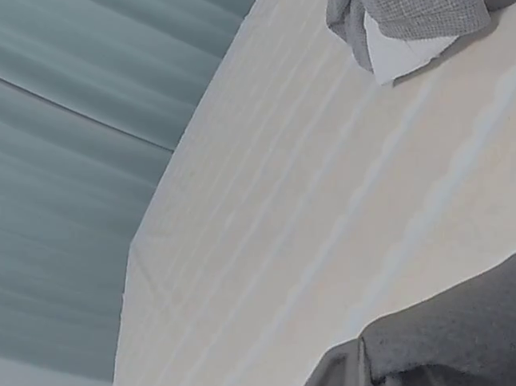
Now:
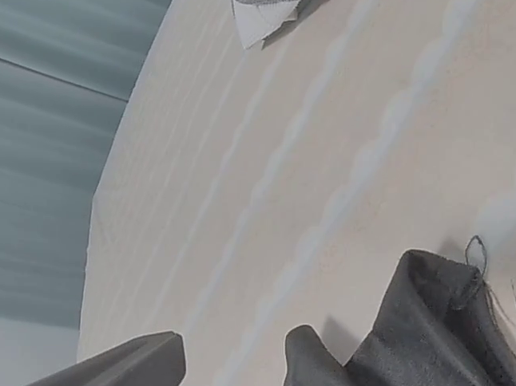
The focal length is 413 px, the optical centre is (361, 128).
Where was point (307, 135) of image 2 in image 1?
[486, 163]
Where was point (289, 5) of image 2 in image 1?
[447, 41]
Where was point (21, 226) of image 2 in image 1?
[47, 268]
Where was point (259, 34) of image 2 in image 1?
[401, 70]
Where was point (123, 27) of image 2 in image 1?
[170, 75]
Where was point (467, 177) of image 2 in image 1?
out of view
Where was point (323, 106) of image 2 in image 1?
[502, 134]
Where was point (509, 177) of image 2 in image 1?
out of view
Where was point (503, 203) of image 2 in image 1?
out of view
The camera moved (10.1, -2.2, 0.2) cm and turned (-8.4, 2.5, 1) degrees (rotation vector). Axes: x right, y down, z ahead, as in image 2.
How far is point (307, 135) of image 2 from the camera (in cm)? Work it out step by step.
Match in image 1: (486, 163)
Lens distortion: small
With the camera's turn undone = (486, 163) rotated by (8.4, -2.5, -1) degrees = (466, 100)
Parallax in x = 466 − 307 = 159 px
Pixels from centre = 466 − 361 = 105 px
Depth = (focal length × move right − pixels from centre × move ahead) ÷ parallax = (413 × 10.1 − 105 × 0.2) ÷ 159 = (4171.3 − 21) ÷ 159 = 4150.3 ÷ 159 = 26.1 cm
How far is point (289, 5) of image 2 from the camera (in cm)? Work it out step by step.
Match in image 1: (447, 41)
Lens distortion: small
With the camera's turn undone = (447, 41) rotated by (8.4, -2.5, -1) degrees = (430, -25)
Parallax in x = 430 − 289 = 141 px
Pixels from centre = 430 − 361 = 69 px
Depth = (focal length × move right − pixels from centre × move ahead) ÷ parallax = (413 × 10.1 − 69 × 0.2) ÷ 141 = (4171.3 − 13.8) ÷ 141 = 4157.5 ÷ 141 = 29.5 cm
